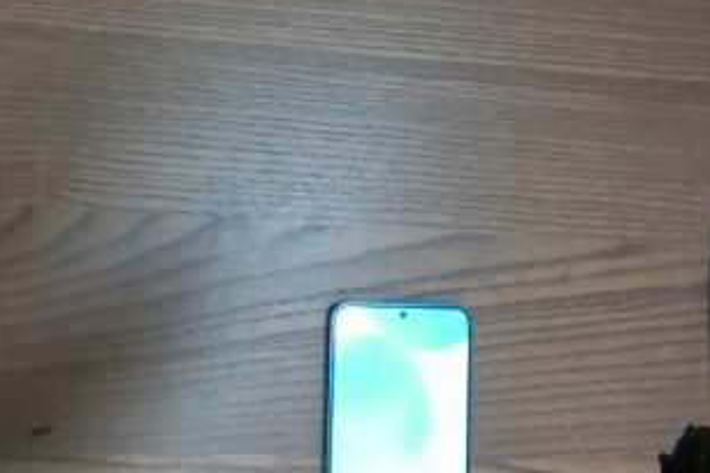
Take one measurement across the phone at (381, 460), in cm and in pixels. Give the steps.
Real span ≈ 7.3 cm
Opposite edges: (328, 459), (467, 463)
Apparent span = √((467 − 328)² + (463 − 459)²) = 139 px
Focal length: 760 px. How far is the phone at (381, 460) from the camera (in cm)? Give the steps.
Depth = focal length × real span ÷ apparent span = 760 × 7.3 ÷ 139 = 39.9 cm
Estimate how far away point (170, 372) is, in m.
0.373
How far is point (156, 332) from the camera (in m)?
0.373
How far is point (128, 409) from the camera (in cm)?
36.9
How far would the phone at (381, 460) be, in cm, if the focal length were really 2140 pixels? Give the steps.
Depth = focal length × real span ÷ apparent span = 2140 × 7.3 ÷ 139 = 112.4 cm
